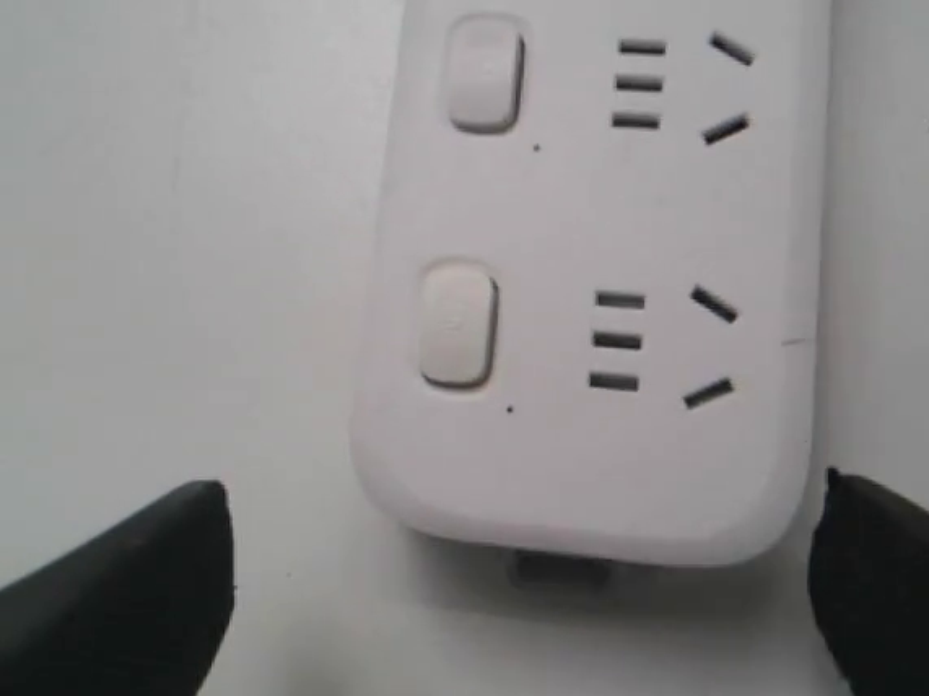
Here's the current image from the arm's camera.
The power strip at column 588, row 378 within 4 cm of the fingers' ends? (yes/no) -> Yes
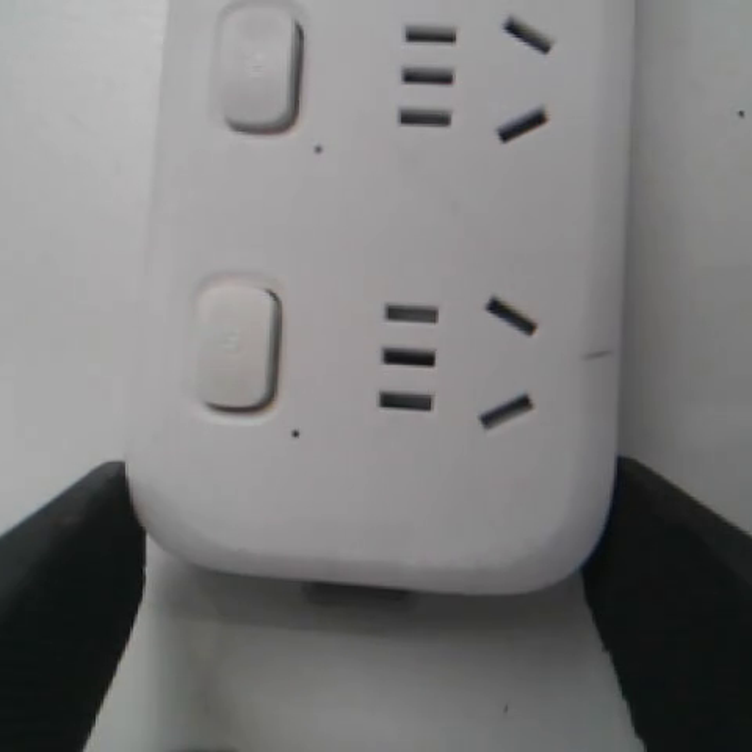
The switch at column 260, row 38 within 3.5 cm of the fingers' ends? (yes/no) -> No
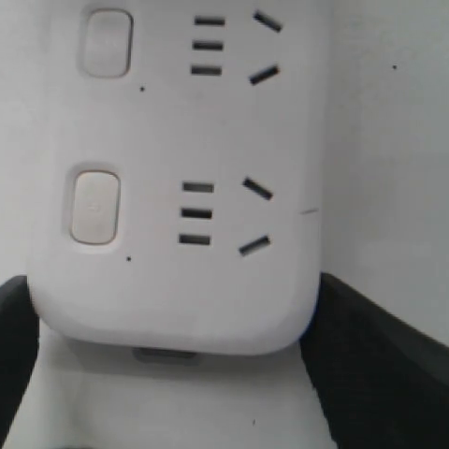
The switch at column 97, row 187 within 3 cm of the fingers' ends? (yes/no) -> No
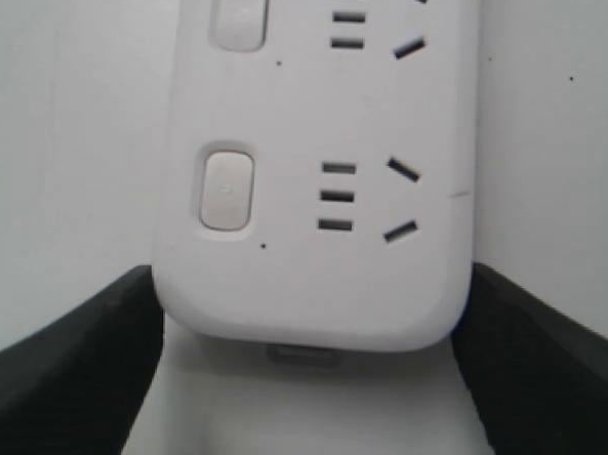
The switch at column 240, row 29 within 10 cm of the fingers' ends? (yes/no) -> Yes
